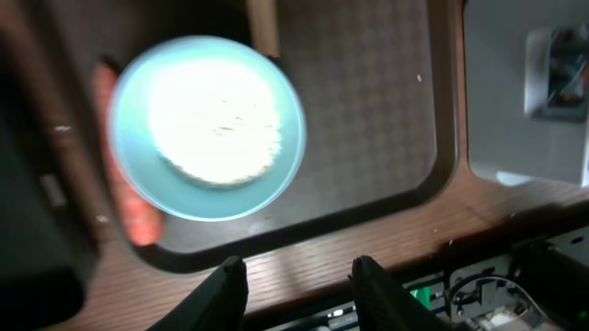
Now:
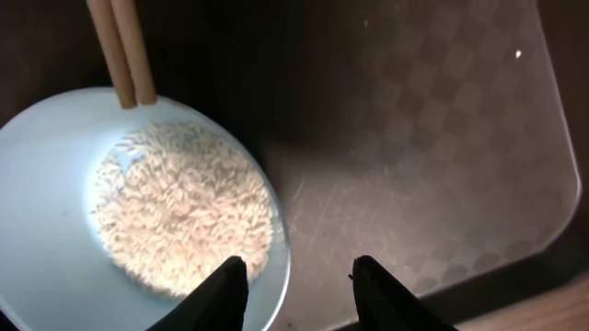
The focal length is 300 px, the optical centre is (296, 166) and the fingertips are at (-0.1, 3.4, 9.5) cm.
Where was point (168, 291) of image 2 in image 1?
[201, 178]
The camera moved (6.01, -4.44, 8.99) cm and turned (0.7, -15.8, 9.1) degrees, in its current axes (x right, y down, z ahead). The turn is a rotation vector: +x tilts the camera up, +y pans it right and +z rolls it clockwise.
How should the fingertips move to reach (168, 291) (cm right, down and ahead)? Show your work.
In image 1: (201, 178)
Lens distortion: small
Without the rotation = (201, 178) rotated by (-0.7, 15.8, -9.1) degrees = (290, 189)
Disparity in x = 290 - 168 = 122 px
Pixels from centre = 290 - 296 = -6 px
Depth = (focal length · move right - pixels from centre · move ahead) / disparity = (300 · 6.01 - (-6) · 8.99) / 122 = (1803 - (-53.94)) / 122 = 1856.94 / 122 = 15.2 cm
Right of the camera = (x - centre x) · depth / focal length = (168 - 296) · 15.2 / 300 = -6.5 cm
Down from the camera = (y - centre y) · depth / focal length = (291 - 166) · 15.2 / 300 = 6.3 cm
From the fingertips = (right, down, depth) - fingertips = (-6.5, 6.3, 15.2) - (-0.1, 3.4, 9.5) = (-6.4, 2.9, 5.7) cm
Between the fingers? no
